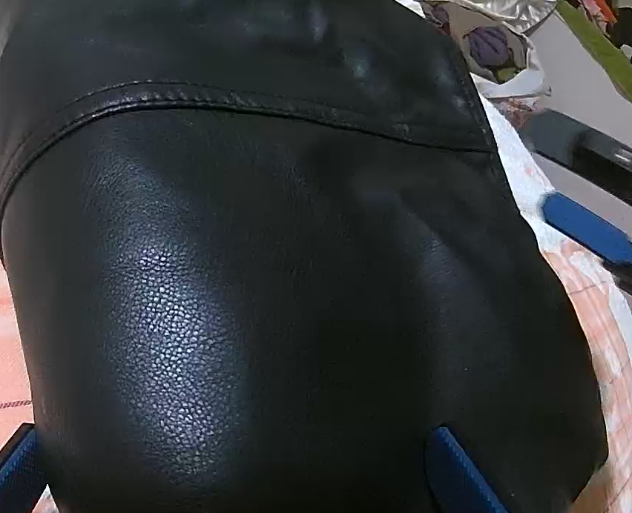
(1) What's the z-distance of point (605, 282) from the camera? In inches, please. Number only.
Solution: 16.1
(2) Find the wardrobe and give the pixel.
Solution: no wardrobe in this image
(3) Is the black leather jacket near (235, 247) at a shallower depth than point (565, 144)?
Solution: yes
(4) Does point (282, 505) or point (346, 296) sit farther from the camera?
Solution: point (346, 296)
